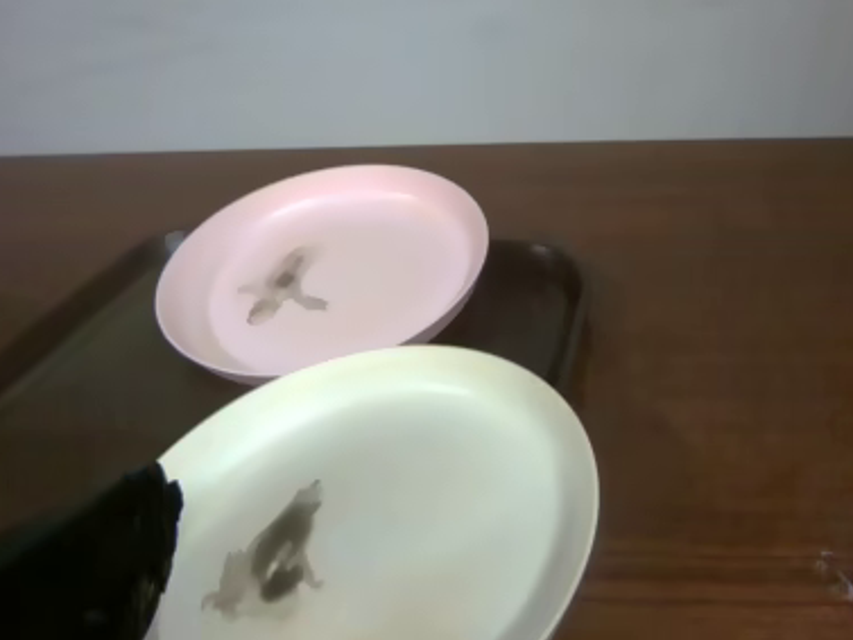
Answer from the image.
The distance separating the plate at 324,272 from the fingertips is 37.2cm.
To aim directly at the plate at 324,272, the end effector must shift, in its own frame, down.
